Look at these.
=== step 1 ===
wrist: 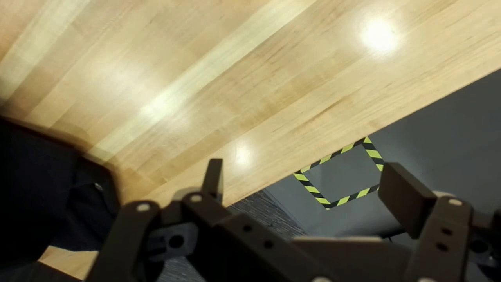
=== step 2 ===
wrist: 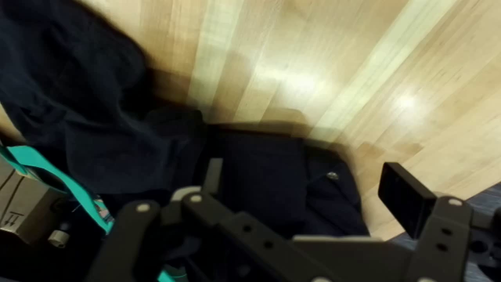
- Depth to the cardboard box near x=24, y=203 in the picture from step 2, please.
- ~81.1 centimetres
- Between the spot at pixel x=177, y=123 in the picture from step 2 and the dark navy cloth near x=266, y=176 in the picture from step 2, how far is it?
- ~10.9 centimetres
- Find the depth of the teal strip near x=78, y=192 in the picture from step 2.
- ~34.7 centimetres
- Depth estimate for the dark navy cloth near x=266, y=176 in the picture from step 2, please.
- ~30.7 centimetres
